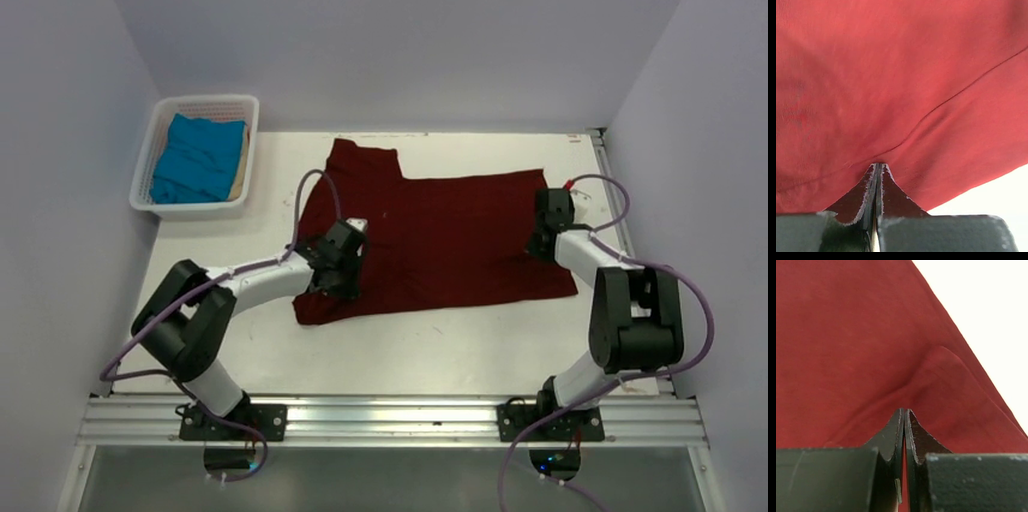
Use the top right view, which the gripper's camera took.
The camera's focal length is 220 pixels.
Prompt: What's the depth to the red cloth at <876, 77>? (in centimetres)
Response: The distance between the lens and the red cloth at <876, 77> is 13 cm.

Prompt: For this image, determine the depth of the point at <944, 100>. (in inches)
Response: The camera is separated from the point at <944, 100> by 6 in.

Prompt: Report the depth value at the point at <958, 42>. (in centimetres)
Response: From the lens, the point at <958, 42> is about 14 cm away.

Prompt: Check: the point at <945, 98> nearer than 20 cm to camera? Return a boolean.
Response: True

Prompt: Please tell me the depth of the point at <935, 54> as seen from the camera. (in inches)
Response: The depth of the point at <935, 54> is 5 in.

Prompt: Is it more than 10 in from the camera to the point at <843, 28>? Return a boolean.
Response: False

